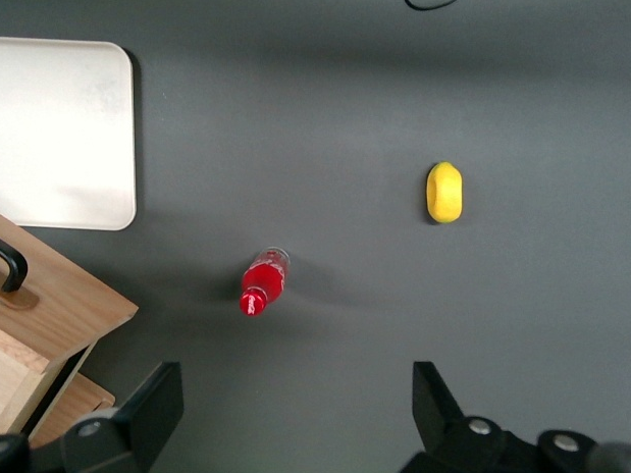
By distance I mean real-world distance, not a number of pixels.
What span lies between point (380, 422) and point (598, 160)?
533 millimetres

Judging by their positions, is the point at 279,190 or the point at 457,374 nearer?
the point at 279,190

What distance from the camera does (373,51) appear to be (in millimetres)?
557

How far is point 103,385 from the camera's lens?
2.136 feet

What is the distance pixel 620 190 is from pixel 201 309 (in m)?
0.669

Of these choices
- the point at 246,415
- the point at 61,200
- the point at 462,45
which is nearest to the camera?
the point at 462,45

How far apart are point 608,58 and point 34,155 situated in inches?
33.57

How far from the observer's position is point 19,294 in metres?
0.341

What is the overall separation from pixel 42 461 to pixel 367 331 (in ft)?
1.831

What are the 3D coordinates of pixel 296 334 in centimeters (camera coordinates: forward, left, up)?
(62.9, 3.1, -15.7)

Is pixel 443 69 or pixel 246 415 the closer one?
pixel 443 69

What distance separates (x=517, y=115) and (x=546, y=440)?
1.885 feet

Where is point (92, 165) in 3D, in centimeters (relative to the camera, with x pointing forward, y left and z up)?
(58.8, 33.6, 10.7)

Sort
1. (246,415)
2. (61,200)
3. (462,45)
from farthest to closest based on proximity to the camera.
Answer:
(246,415)
(61,200)
(462,45)

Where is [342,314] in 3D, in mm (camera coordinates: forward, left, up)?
(622, -42, -123)

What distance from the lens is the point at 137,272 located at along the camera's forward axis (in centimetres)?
61.7

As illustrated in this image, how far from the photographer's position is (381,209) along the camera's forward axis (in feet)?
1.948

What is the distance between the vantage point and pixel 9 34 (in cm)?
55.9

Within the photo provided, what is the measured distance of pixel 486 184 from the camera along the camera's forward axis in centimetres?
58.5

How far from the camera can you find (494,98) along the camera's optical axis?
22.22 inches

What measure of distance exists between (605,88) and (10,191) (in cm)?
89.7

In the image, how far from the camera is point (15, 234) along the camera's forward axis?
41.6cm

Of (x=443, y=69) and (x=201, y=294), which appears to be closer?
(x=443, y=69)
